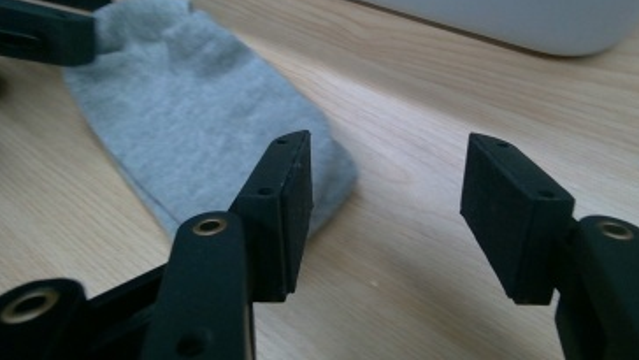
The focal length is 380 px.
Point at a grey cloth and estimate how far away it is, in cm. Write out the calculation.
Position in the image: (188, 104)
Endpoints: (139, 196), (262, 61)
Apparent span = √((262 − 139)² + (196 − 61)²) = 183 px
Real span ≈ 8.2 cm
Depth = focal length × real span / apparent span = 380 × 8.2 / 183 = 17.0 cm
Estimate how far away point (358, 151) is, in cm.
16.1
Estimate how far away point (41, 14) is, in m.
0.147
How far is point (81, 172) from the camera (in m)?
0.178
